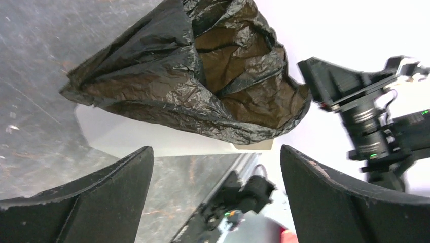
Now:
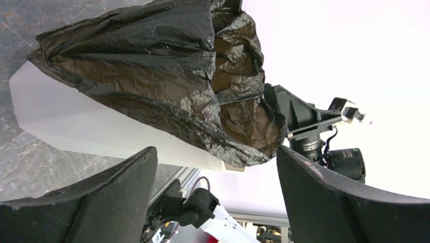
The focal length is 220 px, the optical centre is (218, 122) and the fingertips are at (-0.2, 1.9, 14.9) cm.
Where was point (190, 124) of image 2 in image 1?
[179, 113]
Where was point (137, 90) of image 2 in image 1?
[135, 96]
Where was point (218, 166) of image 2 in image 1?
[228, 147]
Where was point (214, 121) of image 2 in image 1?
[206, 106]
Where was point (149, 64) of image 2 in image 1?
[139, 72]
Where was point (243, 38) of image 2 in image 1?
[245, 20]
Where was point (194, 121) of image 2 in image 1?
[181, 110]
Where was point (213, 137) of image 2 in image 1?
[204, 120]
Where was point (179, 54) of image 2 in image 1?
[163, 56]
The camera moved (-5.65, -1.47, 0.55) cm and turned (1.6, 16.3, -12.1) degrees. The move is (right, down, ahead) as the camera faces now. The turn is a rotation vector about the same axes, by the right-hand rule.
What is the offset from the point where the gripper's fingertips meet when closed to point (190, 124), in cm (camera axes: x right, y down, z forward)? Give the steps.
Same point in image 1: (179, 113)
Lens distortion: small
With the camera's turn undone = (179, 113) rotated by (-1.6, -16.3, 12.1) degrees = (112, 103)
Parallax in x = 112 - 190 = -78 px
Pixels from centre = 112 - 218 = -106 px
Depth = (focal length * move right - pixels from centre * move ahead) / parallax = (220 * (-5.65) - (-106) * 0.55) / (-78) = (-1243 - (-58.3)) / (-78) = -1184.7 / (-78) = 15.2 cm
Right of the camera = (x - centre x) * depth / focal length = (190 - 218) * 15.2 / 220 = -1.9 cm
Down from the camera = (y - centre y) * depth / focal length = (124 - 122) * 15.2 / 220 = 0.1 cm
Offset = (right, down, depth) - fingertips = (-1.9, 0.1, 15.2) - (-0.2, 1.9, 14.9) = (-1.7, -1.8, 0.3) cm
Would closing now pinch that exact spot? maybe
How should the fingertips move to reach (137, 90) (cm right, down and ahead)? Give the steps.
Same point in image 1: (135, 96)
Lens distortion: small
With the camera's turn undone = (135, 96) rotated by (-1.6, -16.3, 12.1) degrees = (62, 72)
Parallax in x = 62 - 137 = -75 px
Pixels from centre = 62 - 218 = -156 px
Depth = (focal length * move right - pixels from centre * move ahead) / parallax = (220 * (-5.65) - (-156) * 0.55) / (-75) = (-1243 - (-85.8)) / (-75) = -1157.2 / (-75) = 15.4 cm
Right of the camera = (x - centre x) * depth / focal length = (137 - 218) * 15.4 / 220 = -5.7 cm
Down from the camera = (y - centre y) * depth / focal length = (90 - 122) * 15.4 / 220 = -2.2 cm
Offset = (right, down, depth) - fingertips = (-5.7, -2.2, 15.4) - (-0.2, 1.9, 14.9) = (-5.5, -4.1, 0.5) cm
Would closing now pinch that exact spot? no
